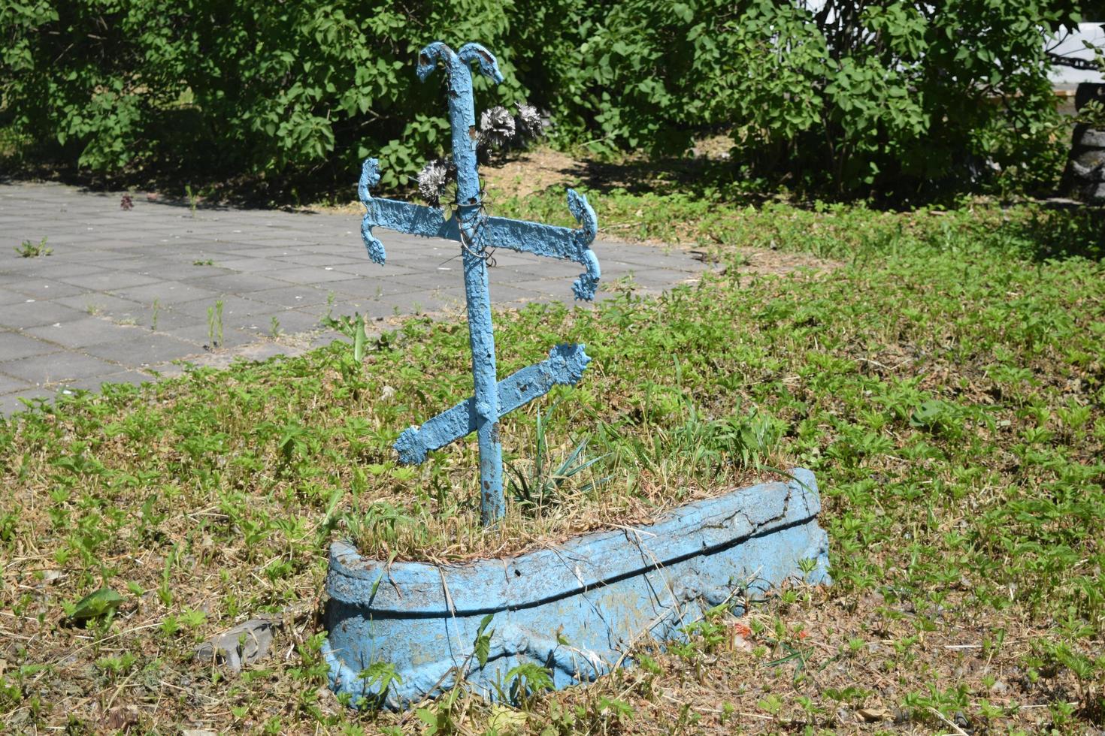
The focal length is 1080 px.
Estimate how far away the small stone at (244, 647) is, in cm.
296.7
